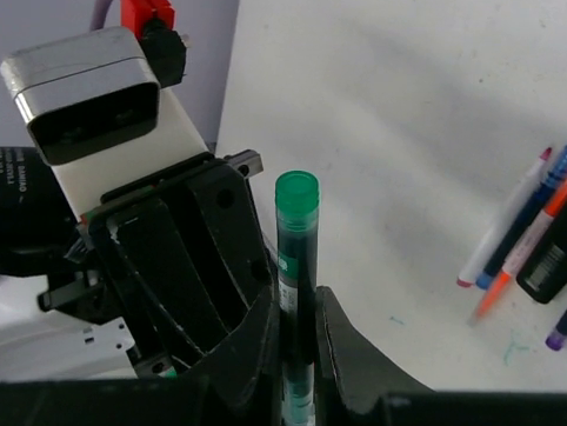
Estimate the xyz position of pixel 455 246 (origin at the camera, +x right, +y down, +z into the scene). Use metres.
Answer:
(0.125, 0.024, 0.331)

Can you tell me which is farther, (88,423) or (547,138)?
(547,138)

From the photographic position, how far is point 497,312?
12.12 inches

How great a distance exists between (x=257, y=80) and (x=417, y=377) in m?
0.38

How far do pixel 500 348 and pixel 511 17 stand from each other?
0.707ft

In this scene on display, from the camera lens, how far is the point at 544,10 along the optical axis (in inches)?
9.97

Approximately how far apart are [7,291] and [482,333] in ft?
1.05

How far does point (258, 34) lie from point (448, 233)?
1.145 feet

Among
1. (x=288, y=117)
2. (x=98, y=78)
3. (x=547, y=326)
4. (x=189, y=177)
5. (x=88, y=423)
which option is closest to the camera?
(x=88, y=423)

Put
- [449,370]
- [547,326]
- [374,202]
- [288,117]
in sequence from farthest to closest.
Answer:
[288,117] → [374,202] → [449,370] → [547,326]

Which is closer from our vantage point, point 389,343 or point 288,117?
point 389,343

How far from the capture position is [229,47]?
650mm

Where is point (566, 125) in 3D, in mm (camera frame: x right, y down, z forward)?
(160, -49, 251)

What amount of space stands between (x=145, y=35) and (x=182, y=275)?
0.09m

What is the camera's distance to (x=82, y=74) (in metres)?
0.14

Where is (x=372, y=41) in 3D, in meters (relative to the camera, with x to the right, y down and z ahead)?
(0.075, -0.144, 0.380)

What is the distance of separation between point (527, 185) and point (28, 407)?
0.28 m

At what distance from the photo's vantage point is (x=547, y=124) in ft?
0.85

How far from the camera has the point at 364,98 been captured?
398mm

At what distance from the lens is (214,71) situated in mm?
662

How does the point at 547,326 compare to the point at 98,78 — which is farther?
the point at 547,326

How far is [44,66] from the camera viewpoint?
0.460 feet

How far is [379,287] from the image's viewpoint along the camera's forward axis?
41.2 cm
